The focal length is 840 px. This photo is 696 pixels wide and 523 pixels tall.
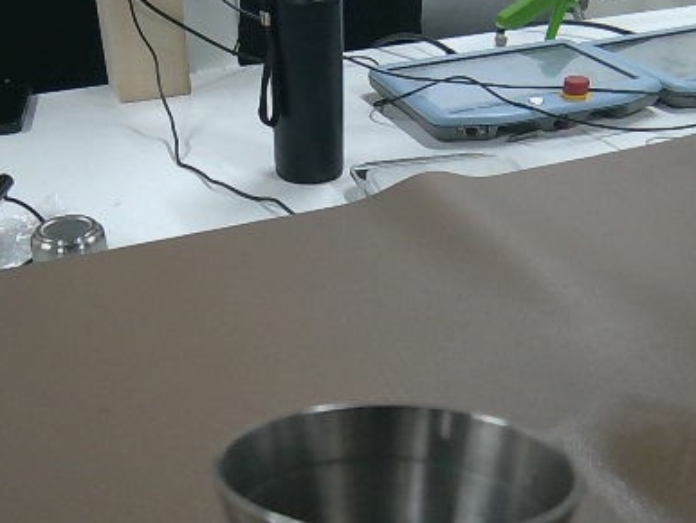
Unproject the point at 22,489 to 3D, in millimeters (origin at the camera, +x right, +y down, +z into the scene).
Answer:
(-130, 91, 327)

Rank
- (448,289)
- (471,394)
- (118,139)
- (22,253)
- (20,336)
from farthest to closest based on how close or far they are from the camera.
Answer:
1. (118,139)
2. (22,253)
3. (448,289)
4. (20,336)
5. (471,394)

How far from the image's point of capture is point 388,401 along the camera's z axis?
14.85 inches

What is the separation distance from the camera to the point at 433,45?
123.0 cm

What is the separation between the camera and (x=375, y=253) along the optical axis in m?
0.50

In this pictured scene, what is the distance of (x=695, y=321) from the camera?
1.426 feet

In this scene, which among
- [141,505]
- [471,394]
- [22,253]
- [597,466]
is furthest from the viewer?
[22,253]

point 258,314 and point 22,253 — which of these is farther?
point 22,253

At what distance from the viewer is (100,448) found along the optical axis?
1.143 feet

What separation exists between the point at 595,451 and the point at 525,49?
88.9 centimetres

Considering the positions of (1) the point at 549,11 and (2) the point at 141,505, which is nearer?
(2) the point at 141,505

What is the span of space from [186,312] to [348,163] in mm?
478

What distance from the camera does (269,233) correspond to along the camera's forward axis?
52.1 centimetres

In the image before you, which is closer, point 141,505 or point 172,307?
point 141,505

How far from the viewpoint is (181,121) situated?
1.01 m

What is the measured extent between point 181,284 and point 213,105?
63.1cm

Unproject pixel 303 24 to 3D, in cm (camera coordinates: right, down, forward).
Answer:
(-4.1, -21.5, 77.1)

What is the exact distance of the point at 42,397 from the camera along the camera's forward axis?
379 mm

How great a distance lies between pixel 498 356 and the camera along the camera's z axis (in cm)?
40.8

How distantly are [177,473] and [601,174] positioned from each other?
0.39 metres

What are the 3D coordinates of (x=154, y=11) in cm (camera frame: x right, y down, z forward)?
(-23.9, -30.7, 103.6)

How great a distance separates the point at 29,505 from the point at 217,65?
3.145ft

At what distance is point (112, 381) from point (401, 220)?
21.8 centimetres
